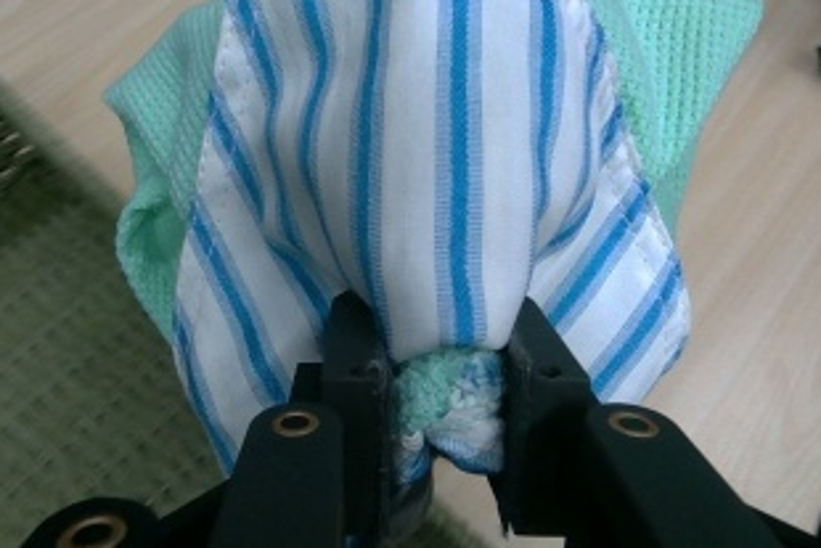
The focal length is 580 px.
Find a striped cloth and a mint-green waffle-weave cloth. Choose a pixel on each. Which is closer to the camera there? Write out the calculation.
Striped cloth: at (422, 181), depth ≈ 8.3 cm
Mint-green waffle-weave cloth: at (676, 22), depth ≈ 13.3 cm
Compare the depths: 8.3 < 13.3
Answer: striped cloth
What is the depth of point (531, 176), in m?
0.085
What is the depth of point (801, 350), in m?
0.302
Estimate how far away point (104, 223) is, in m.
0.309
